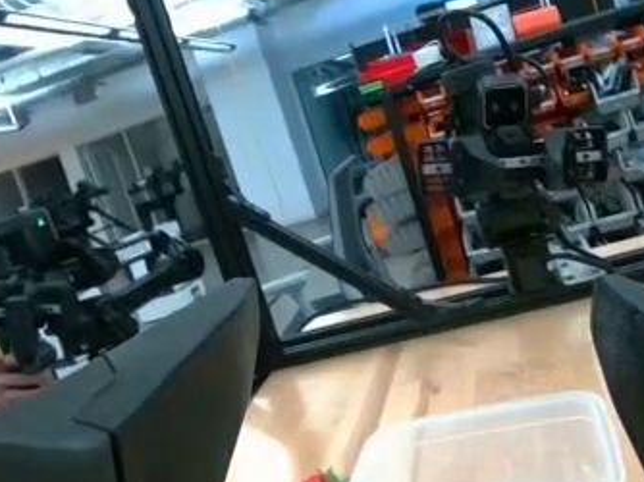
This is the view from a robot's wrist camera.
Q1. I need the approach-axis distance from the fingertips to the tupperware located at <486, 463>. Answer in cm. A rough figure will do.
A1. Estimated 27 cm.

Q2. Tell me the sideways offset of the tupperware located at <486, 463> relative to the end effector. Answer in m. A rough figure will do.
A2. 0.08 m to the right, roughly.

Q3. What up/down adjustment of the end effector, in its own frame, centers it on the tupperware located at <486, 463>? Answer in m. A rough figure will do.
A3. Go 0.29 m down.

